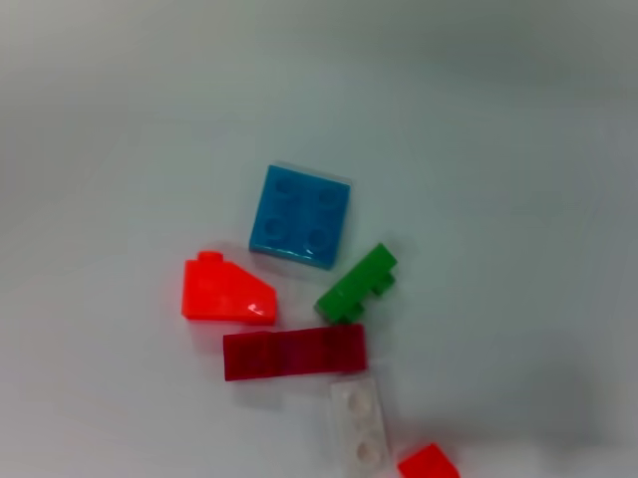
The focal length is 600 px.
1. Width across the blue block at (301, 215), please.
3.2 cm
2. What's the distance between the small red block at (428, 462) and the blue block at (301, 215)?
9.5 cm
